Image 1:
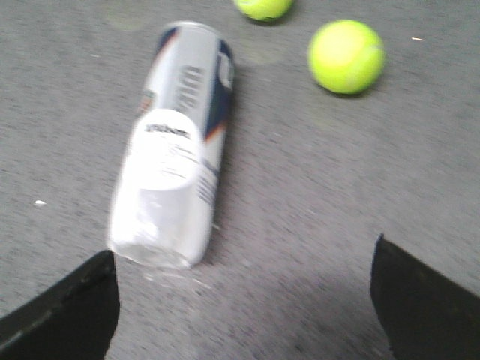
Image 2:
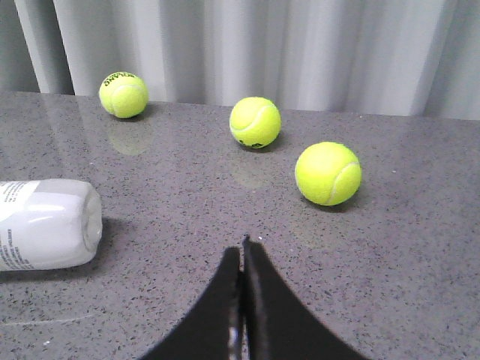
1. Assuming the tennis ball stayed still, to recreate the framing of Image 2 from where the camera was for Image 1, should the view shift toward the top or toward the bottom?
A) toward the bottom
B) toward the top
B
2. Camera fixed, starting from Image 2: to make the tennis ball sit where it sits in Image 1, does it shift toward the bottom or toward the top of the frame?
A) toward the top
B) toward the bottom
A
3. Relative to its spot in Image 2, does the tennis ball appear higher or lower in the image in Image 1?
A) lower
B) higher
B
